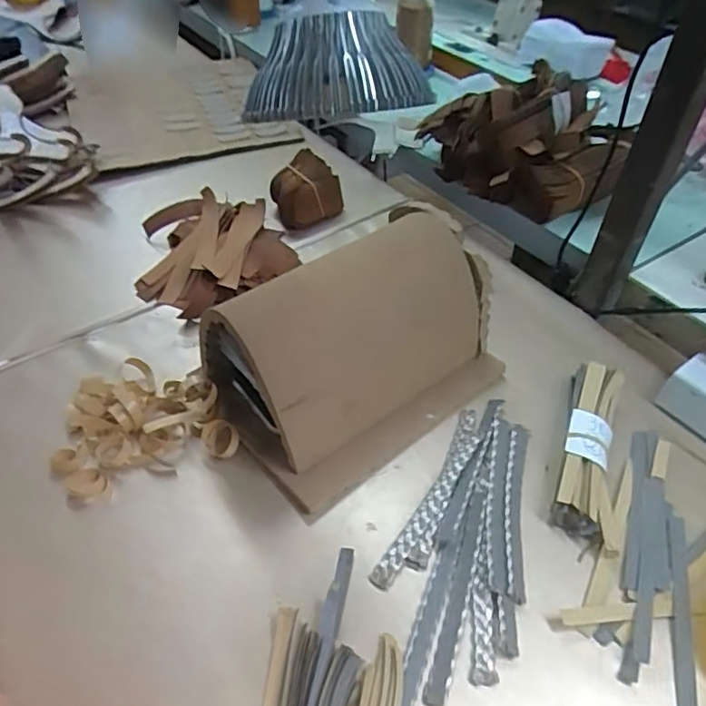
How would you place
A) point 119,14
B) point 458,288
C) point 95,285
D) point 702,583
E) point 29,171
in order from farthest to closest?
point 119,14, point 29,171, point 95,285, point 458,288, point 702,583

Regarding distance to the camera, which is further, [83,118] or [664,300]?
[83,118]

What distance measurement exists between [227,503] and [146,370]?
5.45 inches

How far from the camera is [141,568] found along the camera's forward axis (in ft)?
1.242

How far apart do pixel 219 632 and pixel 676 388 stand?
14.32 inches

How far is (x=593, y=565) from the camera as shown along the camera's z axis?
37.9cm

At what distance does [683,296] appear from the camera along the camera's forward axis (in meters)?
0.515

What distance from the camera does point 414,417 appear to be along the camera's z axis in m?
0.442

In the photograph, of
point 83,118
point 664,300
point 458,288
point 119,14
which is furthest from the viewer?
point 119,14

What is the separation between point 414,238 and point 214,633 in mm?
295

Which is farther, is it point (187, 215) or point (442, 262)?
point (187, 215)

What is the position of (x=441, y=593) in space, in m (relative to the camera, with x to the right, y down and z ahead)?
(0.055, 0.149, 0.364)

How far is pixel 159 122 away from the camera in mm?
792

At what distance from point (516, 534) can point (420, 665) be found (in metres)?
0.104

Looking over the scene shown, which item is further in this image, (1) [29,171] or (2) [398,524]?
(1) [29,171]

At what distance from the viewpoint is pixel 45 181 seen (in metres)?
0.648

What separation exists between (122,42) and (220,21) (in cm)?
22.0

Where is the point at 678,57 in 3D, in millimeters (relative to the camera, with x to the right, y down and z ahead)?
(208, -189, 377)

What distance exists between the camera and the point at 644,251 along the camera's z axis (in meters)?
0.532

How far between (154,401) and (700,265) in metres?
0.490

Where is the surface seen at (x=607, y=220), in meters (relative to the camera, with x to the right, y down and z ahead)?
(0.206, -0.107, 0.476)

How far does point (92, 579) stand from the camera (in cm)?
37.2

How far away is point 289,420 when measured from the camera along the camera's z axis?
15.04 inches
